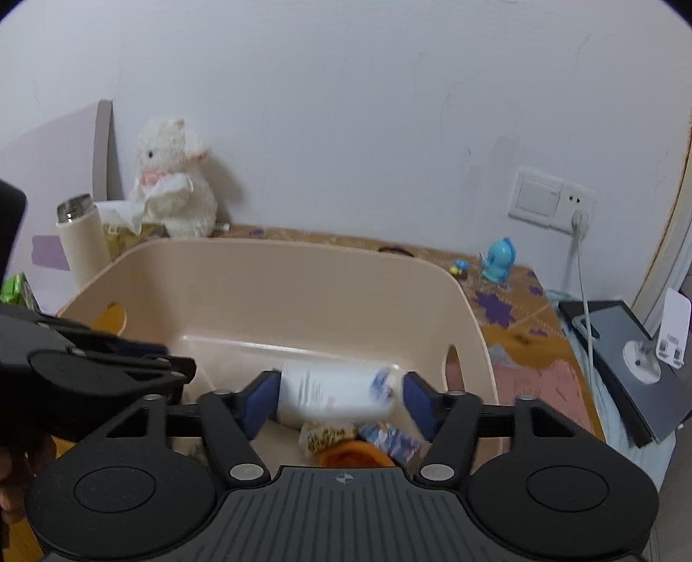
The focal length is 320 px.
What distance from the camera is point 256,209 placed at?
1.810 feet

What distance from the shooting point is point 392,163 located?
18.44 inches

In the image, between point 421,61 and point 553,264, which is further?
point 553,264

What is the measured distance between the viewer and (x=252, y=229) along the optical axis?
21.82 inches

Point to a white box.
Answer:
[332, 391]

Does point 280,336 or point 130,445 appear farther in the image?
point 280,336

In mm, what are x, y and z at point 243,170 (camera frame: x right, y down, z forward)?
(-180, -230, 509)

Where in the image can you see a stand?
(635,359)

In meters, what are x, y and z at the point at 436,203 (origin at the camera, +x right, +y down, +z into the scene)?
(0.146, -0.163, 0.495)

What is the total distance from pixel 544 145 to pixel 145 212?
618mm

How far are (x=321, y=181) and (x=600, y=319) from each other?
0.554 metres

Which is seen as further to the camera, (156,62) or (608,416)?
(156,62)

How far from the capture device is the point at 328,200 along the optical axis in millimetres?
523

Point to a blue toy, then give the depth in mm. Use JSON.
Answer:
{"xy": [498, 261], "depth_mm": 445}

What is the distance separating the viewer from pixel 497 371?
23.6cm

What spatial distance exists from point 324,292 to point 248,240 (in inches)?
3.10

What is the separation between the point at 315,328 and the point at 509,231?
39.8cm

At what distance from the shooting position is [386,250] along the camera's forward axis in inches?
20.44

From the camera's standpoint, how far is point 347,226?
21.51 inches

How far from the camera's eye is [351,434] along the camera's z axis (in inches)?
8.67
